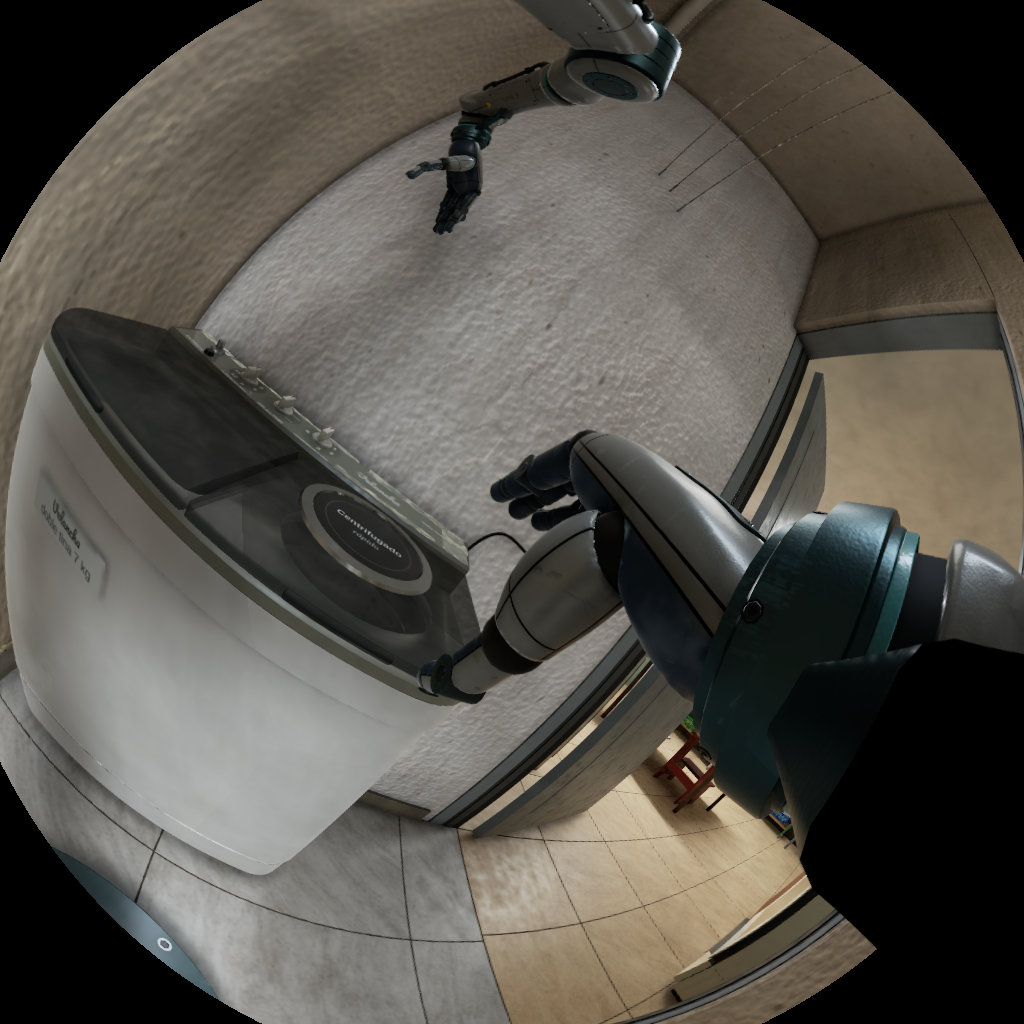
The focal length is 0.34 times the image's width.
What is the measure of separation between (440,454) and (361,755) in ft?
1.602

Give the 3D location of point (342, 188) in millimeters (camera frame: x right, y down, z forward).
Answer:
(-364, -694, 436)

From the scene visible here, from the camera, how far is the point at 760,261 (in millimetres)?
724

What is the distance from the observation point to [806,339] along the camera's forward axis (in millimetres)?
783

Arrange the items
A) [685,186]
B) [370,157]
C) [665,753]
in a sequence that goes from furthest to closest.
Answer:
[665,753] > [685,186] > [370,157]

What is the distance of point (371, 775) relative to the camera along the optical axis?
0.906 feet

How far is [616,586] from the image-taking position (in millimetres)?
82

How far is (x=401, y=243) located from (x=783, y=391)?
1.139 metres

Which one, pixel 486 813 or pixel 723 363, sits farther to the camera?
pixel 486 813

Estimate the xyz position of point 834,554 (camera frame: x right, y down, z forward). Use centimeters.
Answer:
(4.6, 0.6, 3.3)

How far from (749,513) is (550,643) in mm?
4008

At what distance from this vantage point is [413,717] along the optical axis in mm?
262

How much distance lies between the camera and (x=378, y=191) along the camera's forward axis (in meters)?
0.460

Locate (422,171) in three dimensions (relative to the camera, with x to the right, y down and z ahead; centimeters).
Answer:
(-12.7, -48.2, 30.3)

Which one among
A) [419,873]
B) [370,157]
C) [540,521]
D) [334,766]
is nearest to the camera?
[540,521]

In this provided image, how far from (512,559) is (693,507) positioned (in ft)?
2.009

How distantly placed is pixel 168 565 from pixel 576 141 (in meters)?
1.186

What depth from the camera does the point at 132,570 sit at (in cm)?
16.5

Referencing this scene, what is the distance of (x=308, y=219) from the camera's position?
0.436 meters

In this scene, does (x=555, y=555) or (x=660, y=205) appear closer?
(x=555, y=555)

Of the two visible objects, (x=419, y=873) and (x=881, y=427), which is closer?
(x=419, y=873)

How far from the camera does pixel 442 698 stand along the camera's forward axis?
27.0cm

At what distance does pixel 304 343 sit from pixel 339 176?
430mm
